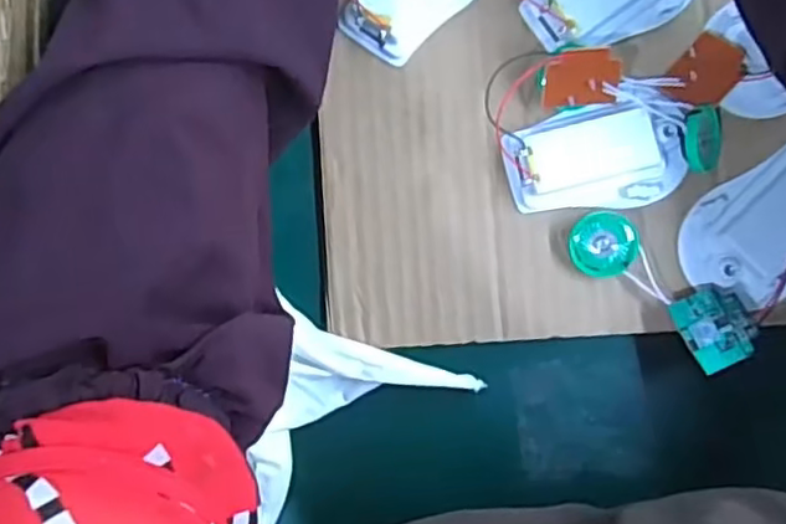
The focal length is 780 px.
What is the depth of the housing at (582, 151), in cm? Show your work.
Endpoints: (502, 165), (683, 148)
Physical span ≈ 8.0 cm
Span in pixels = sqrt((683 - 502)^2 + (165 - 148)^2) = 182 px
Depth = focal length * physical span / span in pixels = 780 * 8.0 / 182 = 34.3 cm
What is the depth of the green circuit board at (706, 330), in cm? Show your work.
Endpoints: (691, 288), (739, 364)
Physical span ≈ 3.7 cm
Span in pixels = sqrt((739 - 691)^2 + (364 - 288)^2) = 90 px
Depth = focal length * physical span / span in pixels = 780 * 3.7 / 90 = 32.1 cm
